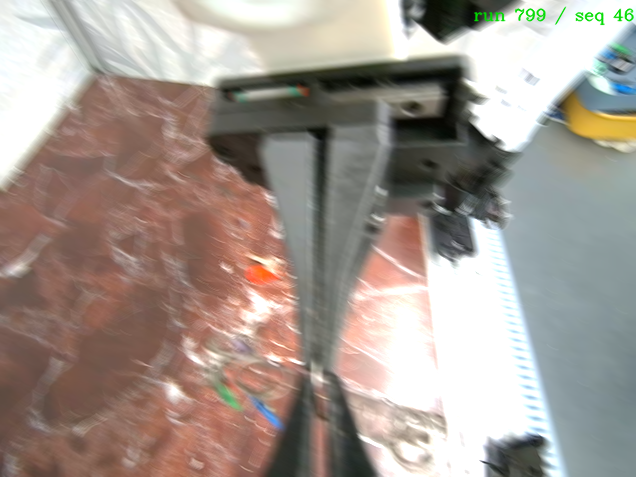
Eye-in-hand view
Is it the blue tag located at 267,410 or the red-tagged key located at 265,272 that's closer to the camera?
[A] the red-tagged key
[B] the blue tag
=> B
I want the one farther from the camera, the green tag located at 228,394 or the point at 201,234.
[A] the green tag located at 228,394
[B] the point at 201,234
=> B
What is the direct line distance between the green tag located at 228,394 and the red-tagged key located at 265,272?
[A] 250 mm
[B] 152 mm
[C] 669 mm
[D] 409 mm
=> B
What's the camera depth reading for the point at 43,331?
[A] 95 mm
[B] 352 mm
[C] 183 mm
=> B
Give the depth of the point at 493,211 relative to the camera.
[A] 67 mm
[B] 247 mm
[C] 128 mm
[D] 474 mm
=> D
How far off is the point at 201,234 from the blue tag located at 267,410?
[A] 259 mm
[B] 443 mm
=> A
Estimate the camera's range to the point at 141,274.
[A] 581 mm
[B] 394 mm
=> B
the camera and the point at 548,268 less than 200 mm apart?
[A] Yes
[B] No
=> B
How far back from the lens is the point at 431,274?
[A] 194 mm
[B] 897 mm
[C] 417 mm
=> C
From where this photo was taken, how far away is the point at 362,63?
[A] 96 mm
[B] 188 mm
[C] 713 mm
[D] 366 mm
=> A
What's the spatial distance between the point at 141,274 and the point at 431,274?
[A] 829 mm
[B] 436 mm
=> B
